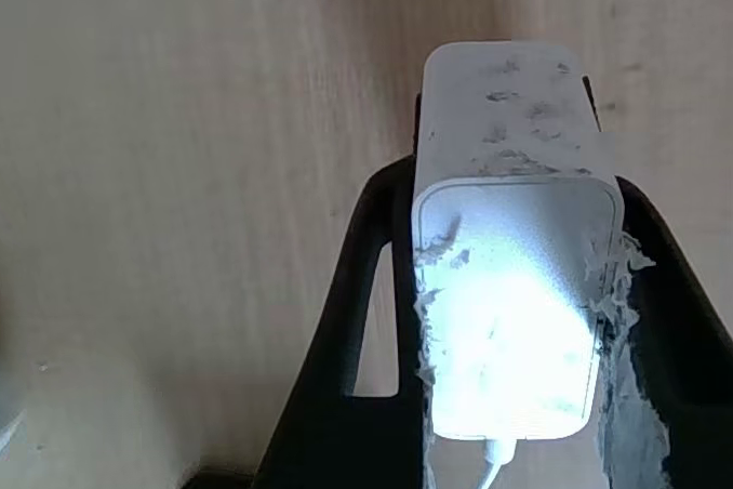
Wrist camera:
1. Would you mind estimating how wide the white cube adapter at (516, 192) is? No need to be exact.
3 cm
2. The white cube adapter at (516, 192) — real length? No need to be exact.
7 cm
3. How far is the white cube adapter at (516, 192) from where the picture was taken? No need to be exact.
10 cm
